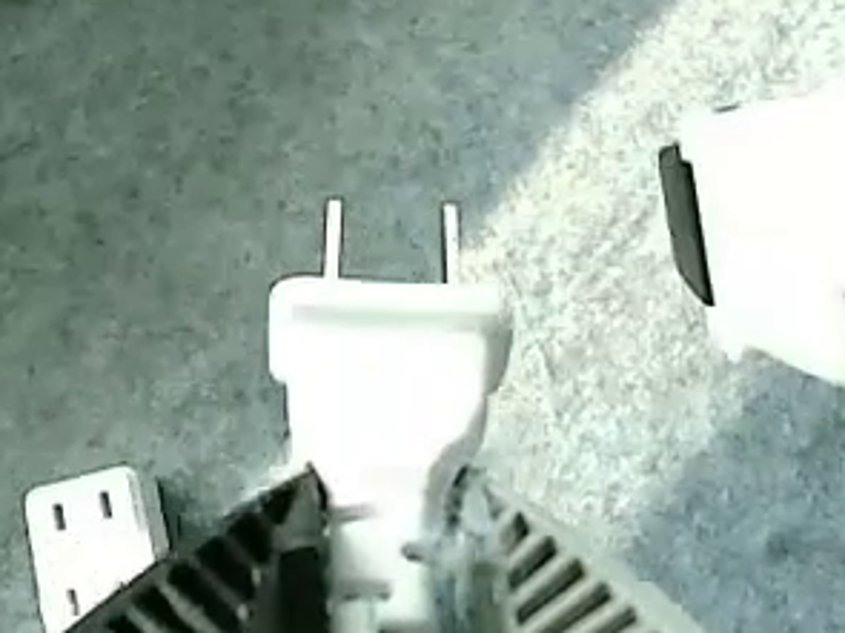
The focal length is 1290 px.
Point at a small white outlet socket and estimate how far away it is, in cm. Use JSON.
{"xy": [93, 539], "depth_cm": 31.9}
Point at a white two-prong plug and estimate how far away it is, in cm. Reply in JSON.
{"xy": [388, 362], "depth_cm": 13.4}
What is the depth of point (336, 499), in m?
0.13
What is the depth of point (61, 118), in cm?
38.1
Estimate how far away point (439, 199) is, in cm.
35.8
